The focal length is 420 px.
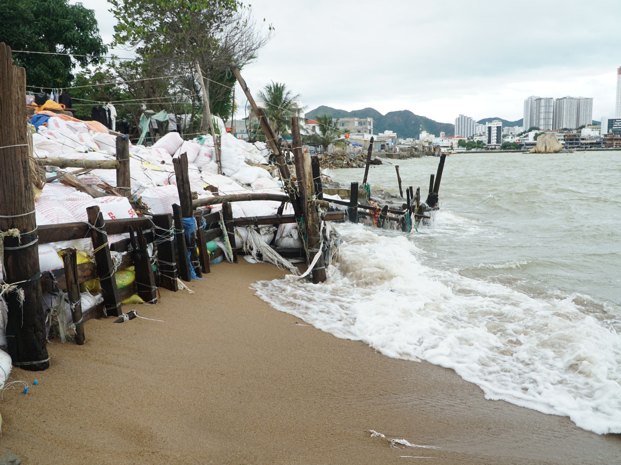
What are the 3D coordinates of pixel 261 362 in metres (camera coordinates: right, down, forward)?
(-0.43, 1.15, 3.72)

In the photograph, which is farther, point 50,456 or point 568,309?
point 568,309

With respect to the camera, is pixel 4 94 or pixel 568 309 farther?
pixel 568 309

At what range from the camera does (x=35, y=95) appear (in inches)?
545

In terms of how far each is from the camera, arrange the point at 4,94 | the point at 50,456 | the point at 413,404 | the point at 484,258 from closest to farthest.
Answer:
the point at 50,456, the point at 4,94, the point at 413,404, the point at 484,258

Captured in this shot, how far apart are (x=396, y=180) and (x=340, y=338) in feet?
99.7

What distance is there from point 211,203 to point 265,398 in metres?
3.91

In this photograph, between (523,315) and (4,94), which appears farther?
(523,315)

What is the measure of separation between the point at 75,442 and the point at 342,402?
1810 millimetres

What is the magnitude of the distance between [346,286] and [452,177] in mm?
31860

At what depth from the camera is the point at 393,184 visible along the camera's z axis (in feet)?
97.8

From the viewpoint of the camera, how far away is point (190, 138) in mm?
18504

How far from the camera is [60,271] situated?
3.59 m

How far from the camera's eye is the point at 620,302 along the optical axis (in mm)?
6270

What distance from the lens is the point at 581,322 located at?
5.17m

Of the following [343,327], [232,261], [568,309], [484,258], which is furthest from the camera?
[484,258]

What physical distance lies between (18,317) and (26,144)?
3.86 feet

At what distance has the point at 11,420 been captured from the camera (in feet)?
7.87

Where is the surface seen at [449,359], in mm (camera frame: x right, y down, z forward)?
(1350, 1240, 4129)

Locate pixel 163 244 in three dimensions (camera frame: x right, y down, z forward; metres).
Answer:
(-1.72, 0.14, 4.93)

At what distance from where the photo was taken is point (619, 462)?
9.32 ft

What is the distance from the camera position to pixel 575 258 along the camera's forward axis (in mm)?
9150

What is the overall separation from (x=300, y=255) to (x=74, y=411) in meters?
4.84
